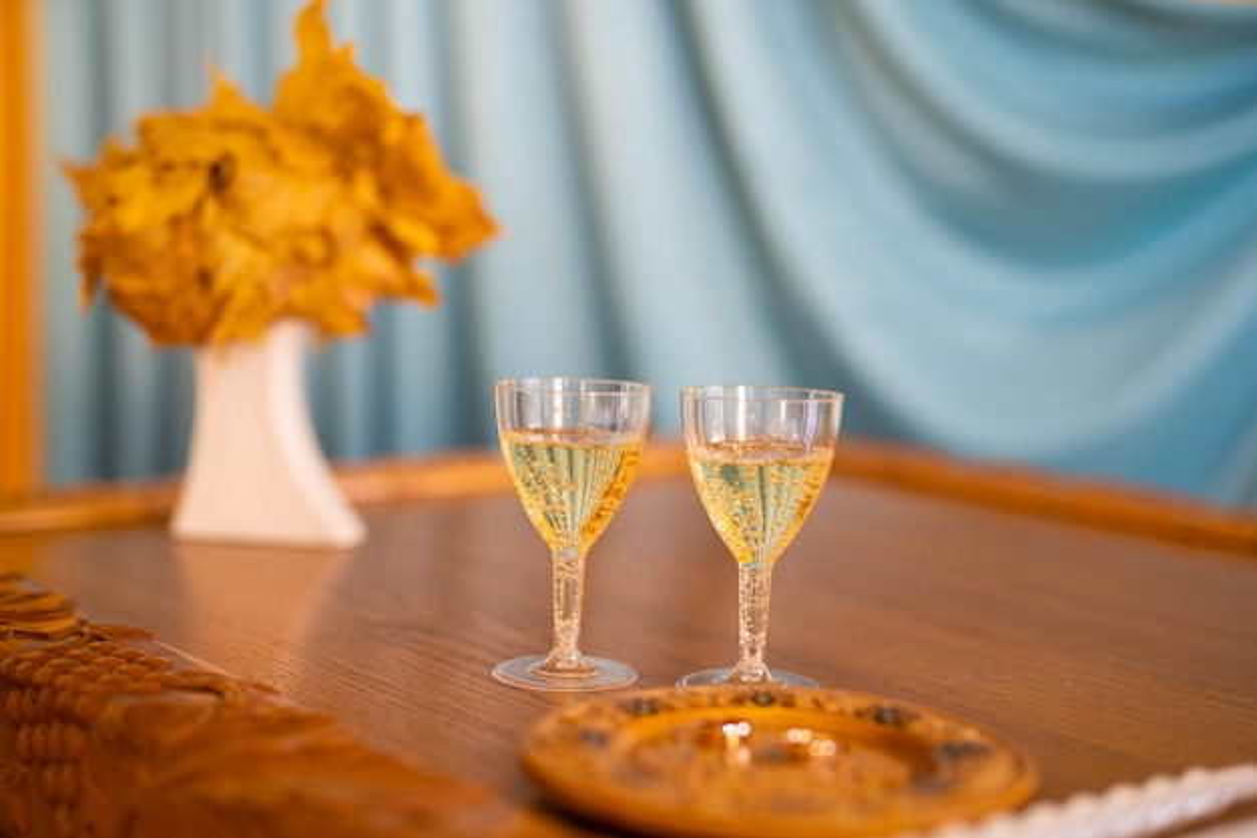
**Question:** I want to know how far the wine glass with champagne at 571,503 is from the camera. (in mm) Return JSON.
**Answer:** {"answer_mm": 1128}

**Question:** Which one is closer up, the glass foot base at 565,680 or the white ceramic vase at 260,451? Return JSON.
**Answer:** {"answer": "glass foot base"}

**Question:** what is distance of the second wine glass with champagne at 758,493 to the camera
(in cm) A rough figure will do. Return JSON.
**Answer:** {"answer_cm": 110}

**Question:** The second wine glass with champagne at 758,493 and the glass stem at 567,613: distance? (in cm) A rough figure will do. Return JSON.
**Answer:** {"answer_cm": 11}

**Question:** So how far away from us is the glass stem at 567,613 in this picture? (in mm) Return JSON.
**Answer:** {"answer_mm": 1155}

